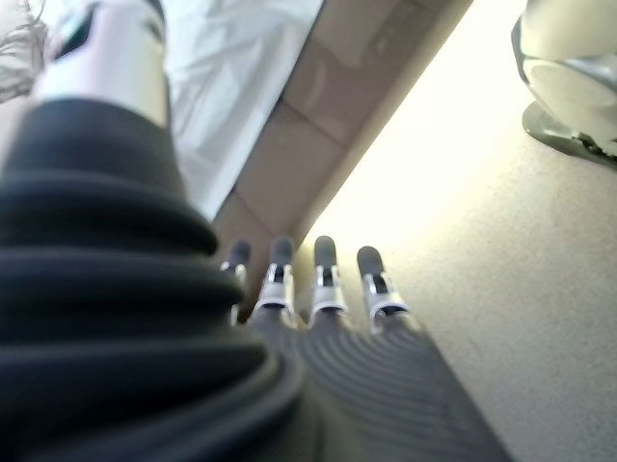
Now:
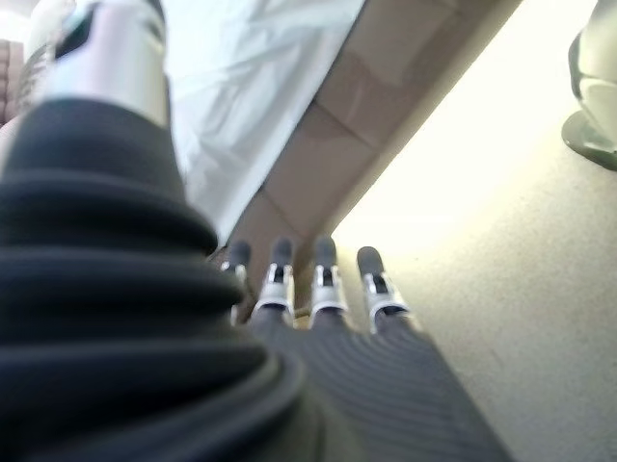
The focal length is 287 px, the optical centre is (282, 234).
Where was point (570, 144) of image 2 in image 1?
[530, 132]
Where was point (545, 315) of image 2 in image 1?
[517, 300]
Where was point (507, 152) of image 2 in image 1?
[472, 143]
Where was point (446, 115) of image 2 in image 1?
[412, 108]
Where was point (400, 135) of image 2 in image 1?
[368, 130]
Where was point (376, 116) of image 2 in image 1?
[343, 112]
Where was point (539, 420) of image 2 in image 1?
[519, 403]
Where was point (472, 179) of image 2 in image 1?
[441, 171]
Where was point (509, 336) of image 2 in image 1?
[484, 323]
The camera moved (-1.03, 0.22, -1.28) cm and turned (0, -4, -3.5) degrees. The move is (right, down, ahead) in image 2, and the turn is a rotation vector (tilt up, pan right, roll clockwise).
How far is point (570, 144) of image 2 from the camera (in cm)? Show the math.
In image 1: (530, 132)
Lens distortion: small
Without the rotation = (530, 132) rotated by (0, 4, 3.5) degrees = (574, 142)
Shift in x = 574 - 570 = 4 px, too small to triangulate
Depth by eye ~ 42.8 cm
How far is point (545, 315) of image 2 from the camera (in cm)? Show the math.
In image 1: (517, 300)
Lens distortion: small
Without the rotation = (517, 300) rotated by (0, 4, 3.5) degrees = (548, 320)
Shift in y = 320 - 315 = 5 px, too small to triangulate
Depth by eye ~ 45.8 cm
